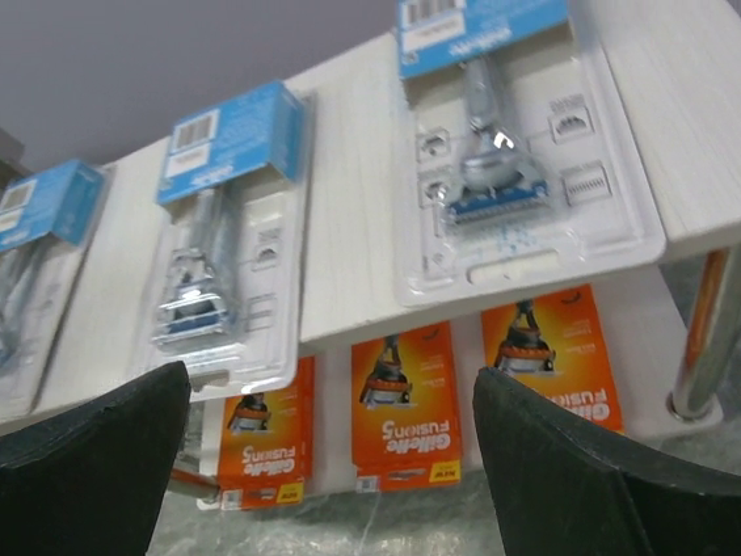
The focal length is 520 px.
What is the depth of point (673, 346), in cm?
42.6
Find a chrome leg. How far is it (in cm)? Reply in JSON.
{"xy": [727, 282], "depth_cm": 23.6}
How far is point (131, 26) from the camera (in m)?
0.47
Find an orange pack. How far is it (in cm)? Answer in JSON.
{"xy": [404, 405], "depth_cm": 48.3}
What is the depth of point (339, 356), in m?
0.56
